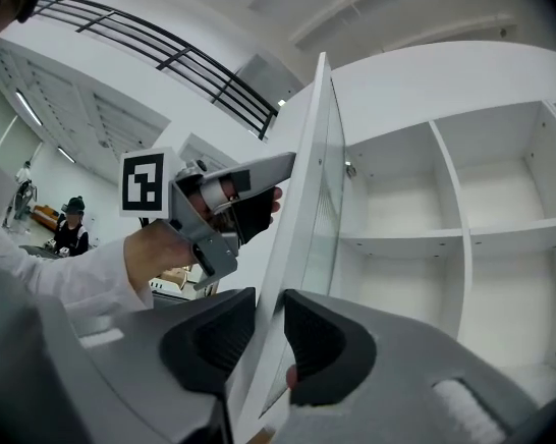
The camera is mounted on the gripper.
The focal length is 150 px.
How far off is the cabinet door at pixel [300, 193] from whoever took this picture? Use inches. 4.8 inches
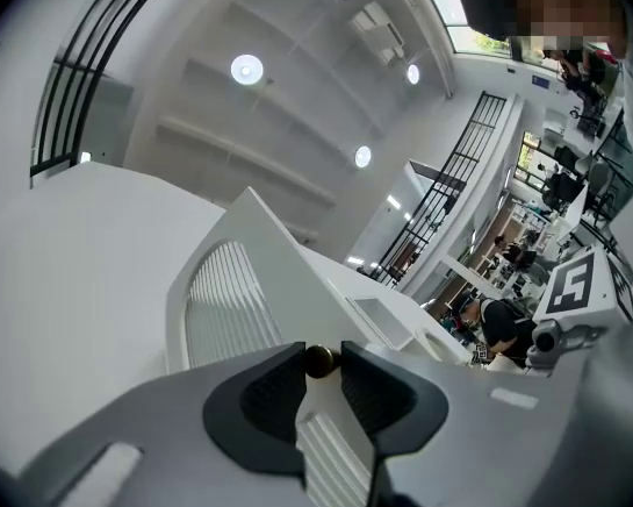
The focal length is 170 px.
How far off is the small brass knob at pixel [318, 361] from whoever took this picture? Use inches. 4.1 inches
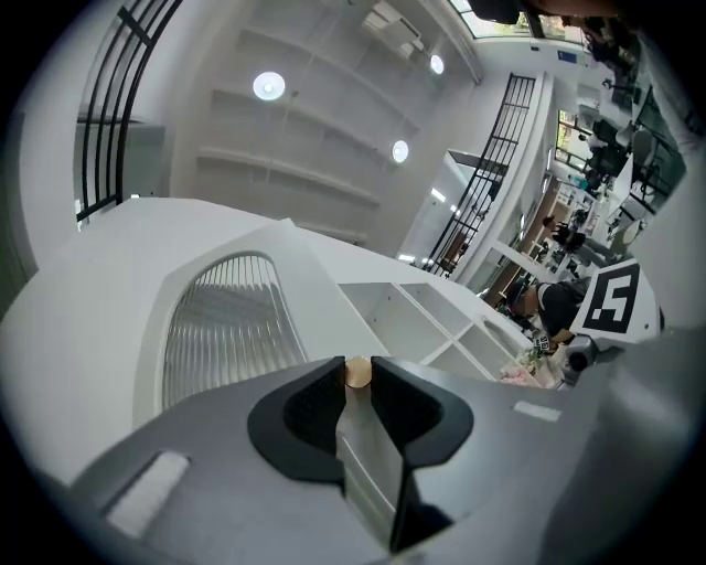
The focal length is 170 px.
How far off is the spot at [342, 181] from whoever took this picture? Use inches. 163.7 inches
